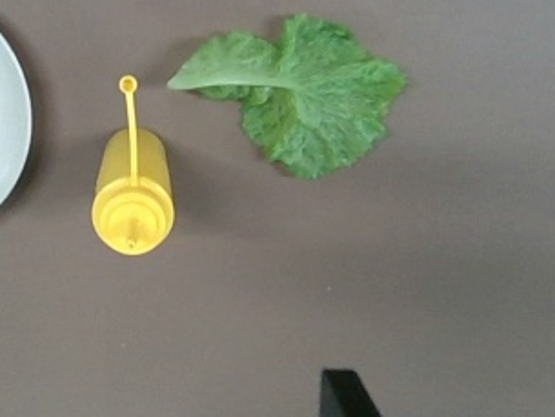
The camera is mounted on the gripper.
Measured point to point, the surface at (483,352) and the surface at (301,2) are 326 millimetres apart.
The segment joining the surface at (370,108) and the surface at (113,335) has a length of 275 millimetres.
The camera is separated from the surface at (483,352) by 629 millimetres.
In this image, the depth of the surface at (301,2) is roughly 518 millimetres.
In camera coordinates, the surface at (262,121) has a depth of 538 millimetres.
